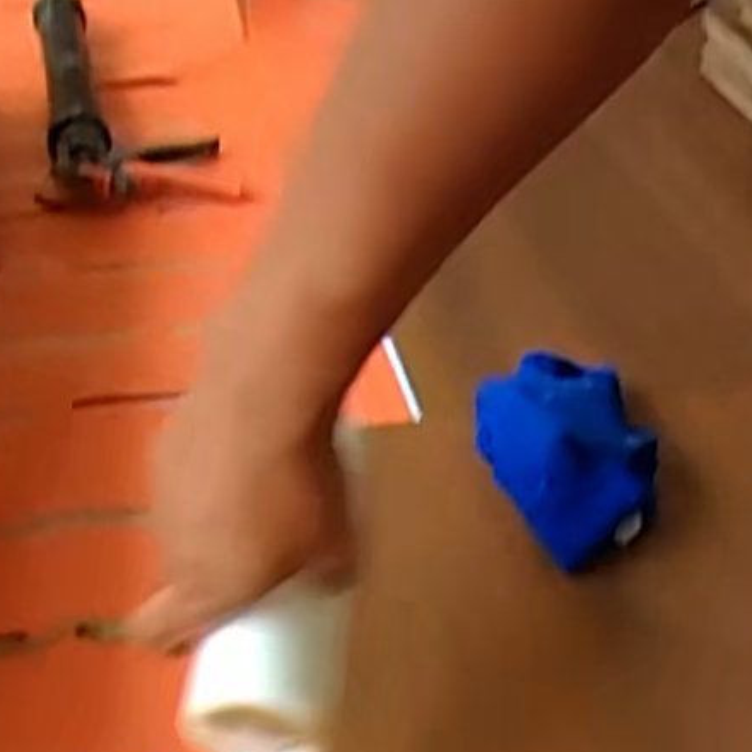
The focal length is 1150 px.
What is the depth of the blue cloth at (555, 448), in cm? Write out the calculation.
Opposite edges: (518, 360), (634, 541)
Actual span ≈ 14.5 cm
Apparent span = sqrt((634 - 518)^2 + (541 - 360)^2) = 215 px
Depth = focal length * actual span / apparent span = 1150 * 14.5 / 215 = 77.6 cm
